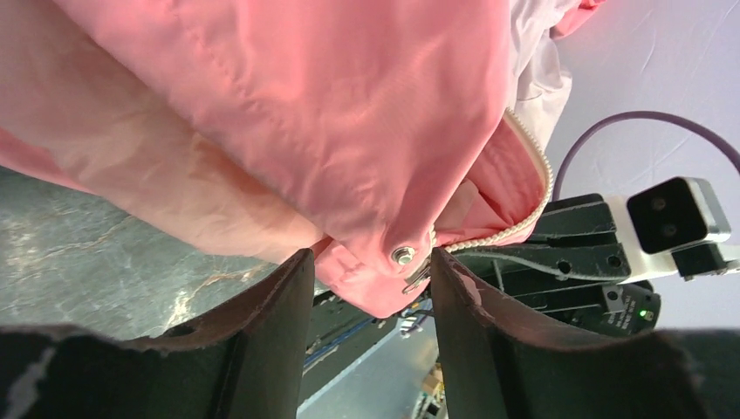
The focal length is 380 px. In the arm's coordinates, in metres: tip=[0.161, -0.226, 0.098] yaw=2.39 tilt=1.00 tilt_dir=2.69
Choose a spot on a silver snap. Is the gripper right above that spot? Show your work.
Silver snap: pixel (404, 255)
Where the gripper would land: (312, 230)
Gap right in the picture ≈ 0.018 m
Gap up in the picture ≈ -0.011 m
Picture right, in the arm's axes = (cos(yaw), sin(yaw)) = (cos(2.39), sin(2.39)) = (-0.731, 0.683)
Picture up, in the arm's axes = (-sin(yaw), cos(yaw)) = (-0.683, -0.731)
Move = gap right · picture right + gap up · picture up = 0.018 · (-0.731, 0.683) + (-0.011) · (-0.683, -0.731) = (-0.006, 0.020) m
Target = tip + move = (0.161, -0.226) + (-0.006, 0.020) = (0.155, -0.206) m
Length of the move = √((-0.006)² + 0.020²) = 0.021 m
Lined up (within 0.02 m)? 0.021 ≥ 0.02, so no
